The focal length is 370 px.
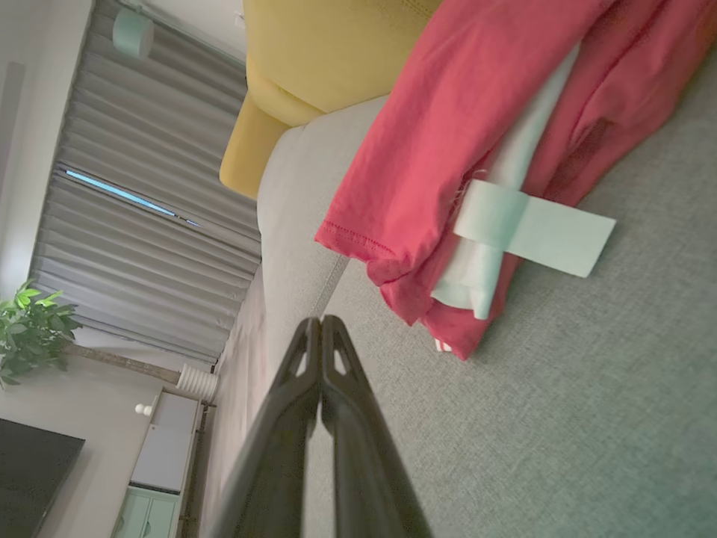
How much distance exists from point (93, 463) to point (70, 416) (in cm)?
47.6

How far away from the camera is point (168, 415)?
2.58 meters

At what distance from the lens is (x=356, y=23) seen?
541mm

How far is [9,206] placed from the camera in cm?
296.8

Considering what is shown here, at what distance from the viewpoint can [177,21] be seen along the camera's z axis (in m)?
2.73

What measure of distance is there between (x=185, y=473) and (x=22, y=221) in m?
2.75

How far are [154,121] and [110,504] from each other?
3024 mm

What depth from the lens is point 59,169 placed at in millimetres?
3060

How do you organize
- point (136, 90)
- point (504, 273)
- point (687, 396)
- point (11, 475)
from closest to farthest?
1. point (687, 396)
2. point (504, 273)
3. point (11, 475)
4. point (136, 90)

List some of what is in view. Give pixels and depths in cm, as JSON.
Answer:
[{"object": "garment", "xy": [451, 142], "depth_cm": 18.6}]

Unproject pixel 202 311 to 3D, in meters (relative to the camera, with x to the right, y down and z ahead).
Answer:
(-1.659, 0.444, 3.735)

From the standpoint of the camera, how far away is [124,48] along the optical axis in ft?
8.38

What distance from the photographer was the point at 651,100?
153 millimetres

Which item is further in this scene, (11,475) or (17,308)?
(17,308)

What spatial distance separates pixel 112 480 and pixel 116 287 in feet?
6.32

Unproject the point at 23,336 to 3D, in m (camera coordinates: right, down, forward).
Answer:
(-2.619, 0.517, 2.539)

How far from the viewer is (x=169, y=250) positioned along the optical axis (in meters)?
3.49

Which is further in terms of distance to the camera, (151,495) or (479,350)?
(151,495)
